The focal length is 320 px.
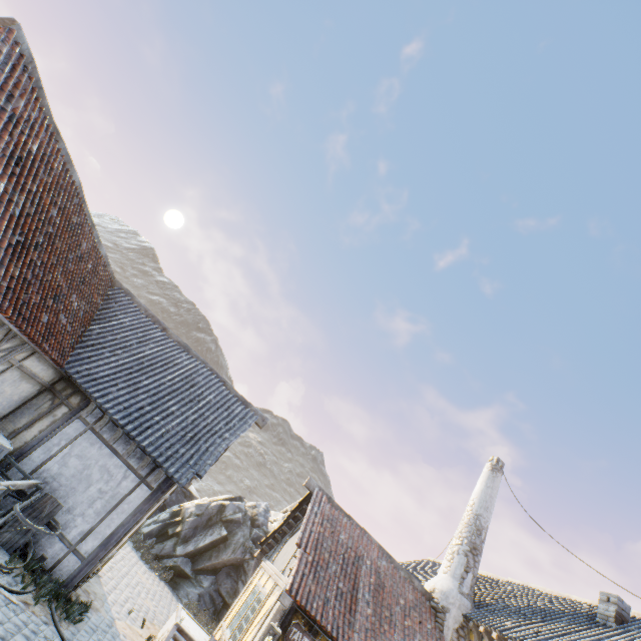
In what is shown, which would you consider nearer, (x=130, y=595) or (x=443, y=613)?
(x=130, y=595)

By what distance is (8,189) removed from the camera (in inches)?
217

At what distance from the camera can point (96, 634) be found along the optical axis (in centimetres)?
686

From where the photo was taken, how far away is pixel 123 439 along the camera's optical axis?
8.53 m

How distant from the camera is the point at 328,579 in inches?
360

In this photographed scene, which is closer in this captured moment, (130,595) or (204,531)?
(130,595)

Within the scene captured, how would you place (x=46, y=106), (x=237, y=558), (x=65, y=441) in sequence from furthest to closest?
(x=237, y=558) > (x=65, y=441) > (x=46, y=106)

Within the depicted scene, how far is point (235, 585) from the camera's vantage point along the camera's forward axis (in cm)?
1476

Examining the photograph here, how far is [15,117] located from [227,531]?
18.0 m

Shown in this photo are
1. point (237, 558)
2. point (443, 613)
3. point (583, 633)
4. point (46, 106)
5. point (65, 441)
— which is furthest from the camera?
point (237, 558)

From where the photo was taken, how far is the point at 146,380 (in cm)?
950

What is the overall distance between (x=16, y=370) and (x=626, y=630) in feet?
56.9

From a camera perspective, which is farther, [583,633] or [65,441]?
[583,633]

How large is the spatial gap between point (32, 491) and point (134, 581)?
6303 millimetres

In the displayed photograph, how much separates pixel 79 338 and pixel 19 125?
17.3ft

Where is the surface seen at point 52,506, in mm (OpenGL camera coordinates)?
(-6008, -4167, -7188)

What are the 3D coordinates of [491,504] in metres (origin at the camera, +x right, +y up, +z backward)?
(7.13, -7.67, -13.38)

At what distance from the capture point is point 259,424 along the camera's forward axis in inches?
443

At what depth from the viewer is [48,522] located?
734 centimetres

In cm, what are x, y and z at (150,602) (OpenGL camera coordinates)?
(-564, -937, -1065)

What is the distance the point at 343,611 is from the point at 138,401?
7986mm

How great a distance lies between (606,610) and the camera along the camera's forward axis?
385 inches

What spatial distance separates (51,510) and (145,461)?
1.96m
